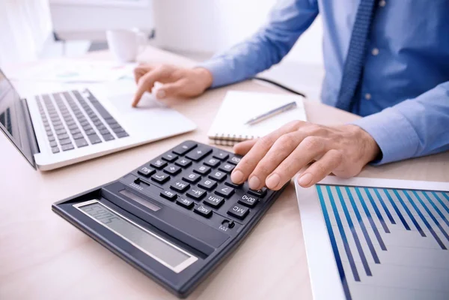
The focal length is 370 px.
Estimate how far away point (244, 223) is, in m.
0.298
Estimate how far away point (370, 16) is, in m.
0.537
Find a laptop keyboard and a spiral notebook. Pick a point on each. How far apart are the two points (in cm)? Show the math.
Laptop keyboard: pixel (76, 121), depth ≈ 44.1 cm
Spiral notebook: pixel (248, 110), depth ≈ 48.5 cm
Difference across the image ≈ 20.9 cm
Depth difference = 48.5 - 44.1 = 4.4 cm
Straight-line distance = sqrt(difference across the image^2 + depth difference^2) = sqrt(20.9^2 + 4.4^2) = 21.4 cm
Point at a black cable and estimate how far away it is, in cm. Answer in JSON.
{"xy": [280, 85], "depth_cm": 68.6}
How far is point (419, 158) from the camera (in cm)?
41.2
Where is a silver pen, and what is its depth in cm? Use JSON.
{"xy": [272, 113], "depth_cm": 46.9}
